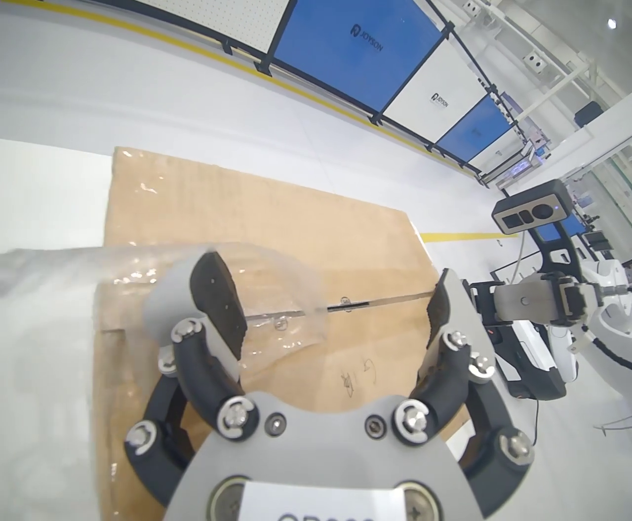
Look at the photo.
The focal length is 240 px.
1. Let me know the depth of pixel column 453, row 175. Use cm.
353.5 centimeters
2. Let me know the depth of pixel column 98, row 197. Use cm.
26.9 centimeters
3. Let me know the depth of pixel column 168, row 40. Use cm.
144.6 centimeters
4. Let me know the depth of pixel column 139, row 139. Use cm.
103.4 centimeters
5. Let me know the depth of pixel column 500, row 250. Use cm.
323.5 centimeters
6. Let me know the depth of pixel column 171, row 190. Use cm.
14.6 centimeters
